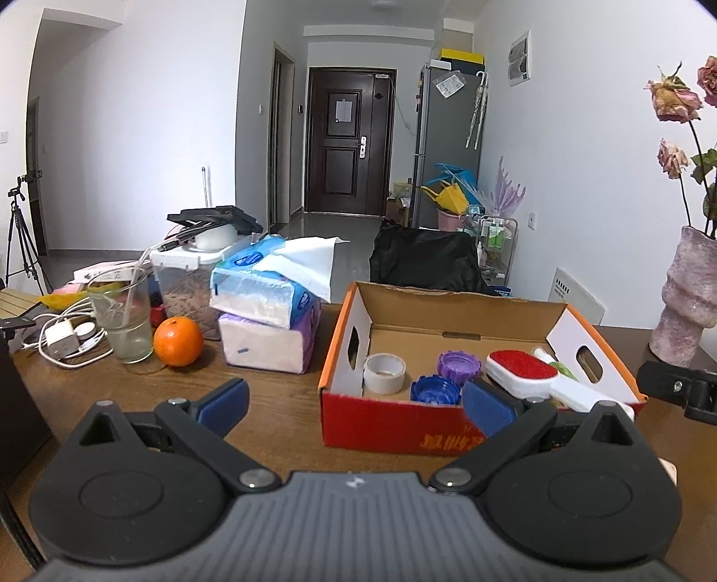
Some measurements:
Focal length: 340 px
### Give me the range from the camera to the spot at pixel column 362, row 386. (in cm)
Approximately 35.9 centimeters.

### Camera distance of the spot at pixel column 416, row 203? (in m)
Approximately 2.882 meters.

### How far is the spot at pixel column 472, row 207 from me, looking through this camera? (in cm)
Approximately 213.1 centimeters.

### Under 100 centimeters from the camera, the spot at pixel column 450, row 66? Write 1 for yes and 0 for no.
0

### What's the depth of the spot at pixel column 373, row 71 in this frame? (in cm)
Approximately 375.9 centimeters.

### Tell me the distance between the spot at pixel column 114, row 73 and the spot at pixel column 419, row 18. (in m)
Approximately 3.323 meters.

